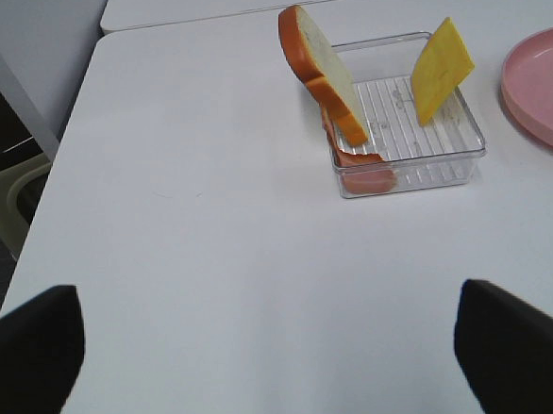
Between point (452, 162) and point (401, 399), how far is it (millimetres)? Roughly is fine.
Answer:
207
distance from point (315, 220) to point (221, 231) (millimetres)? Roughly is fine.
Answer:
90
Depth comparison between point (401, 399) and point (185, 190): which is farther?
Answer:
point (185, 190)
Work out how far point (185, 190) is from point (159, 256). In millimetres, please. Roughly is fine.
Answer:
81
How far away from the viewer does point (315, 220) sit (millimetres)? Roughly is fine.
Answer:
438
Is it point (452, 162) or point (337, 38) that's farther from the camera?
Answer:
point (337, 38)
